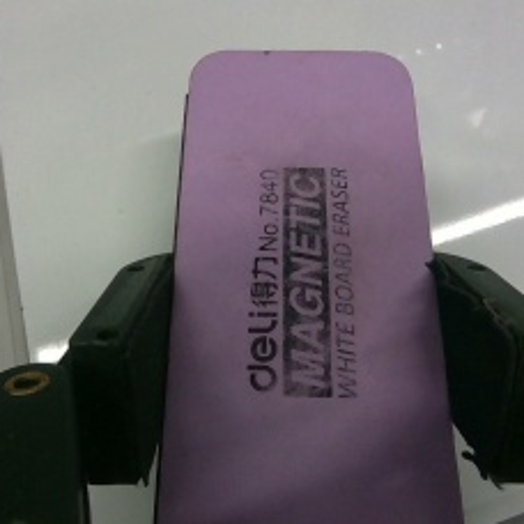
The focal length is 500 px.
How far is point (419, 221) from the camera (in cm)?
8.9
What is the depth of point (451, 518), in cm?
7.4
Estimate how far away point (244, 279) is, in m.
0.085
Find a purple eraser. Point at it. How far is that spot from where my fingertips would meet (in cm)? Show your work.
Where the fingertips would meet: at (295, 309), depth: about 11.4 cm
Purple eraser: at (309, 463), depth: about 7.6 cm
Forward = object depth - fingertip depth = 7.6 - 11.4 = -3.8 cm
Right of the fingertips: about -0.1 cm
Down from the fingertips: about 2.1 cm
Distance = sqrt(forward^2 + right^2 + down^2) = sqrt((-3.8)^2 + (-0.1)^2 + 2.1^2) = 4.3 cm
